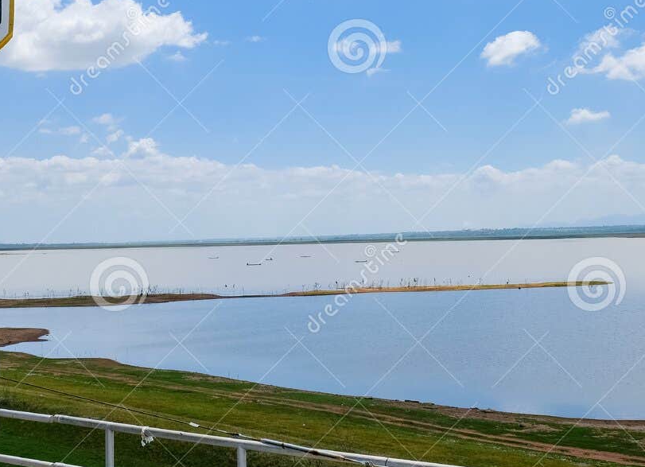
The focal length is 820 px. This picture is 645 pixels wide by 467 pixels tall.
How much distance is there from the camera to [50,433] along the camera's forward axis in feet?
74.8

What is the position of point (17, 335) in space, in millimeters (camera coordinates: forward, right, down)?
(68093, -25872, 8660)

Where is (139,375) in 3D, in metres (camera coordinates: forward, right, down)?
(44.00, -9.87, 7.61)

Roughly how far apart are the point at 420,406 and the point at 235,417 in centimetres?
1170

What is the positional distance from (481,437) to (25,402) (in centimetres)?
1658

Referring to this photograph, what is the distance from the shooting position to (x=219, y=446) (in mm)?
22021

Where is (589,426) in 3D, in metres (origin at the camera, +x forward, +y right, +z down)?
(36.01, 10.95, 7.95)

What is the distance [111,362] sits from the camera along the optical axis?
49.5 meters

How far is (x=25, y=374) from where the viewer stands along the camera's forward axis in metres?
37.8

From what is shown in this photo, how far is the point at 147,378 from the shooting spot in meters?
42.1

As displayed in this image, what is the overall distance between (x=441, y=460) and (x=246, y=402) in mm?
12305

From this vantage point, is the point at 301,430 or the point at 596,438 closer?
the point at 301,430

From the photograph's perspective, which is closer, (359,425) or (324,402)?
(359,425)

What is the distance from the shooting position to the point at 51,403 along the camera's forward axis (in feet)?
92.0

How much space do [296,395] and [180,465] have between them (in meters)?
18.7

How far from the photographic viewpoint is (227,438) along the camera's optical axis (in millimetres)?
6687

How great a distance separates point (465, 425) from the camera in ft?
113

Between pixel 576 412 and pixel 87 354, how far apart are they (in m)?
31.8

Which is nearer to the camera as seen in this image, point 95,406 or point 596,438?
point 95,406

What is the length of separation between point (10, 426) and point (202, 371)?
81.0ft

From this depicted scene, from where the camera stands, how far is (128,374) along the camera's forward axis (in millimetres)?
43908
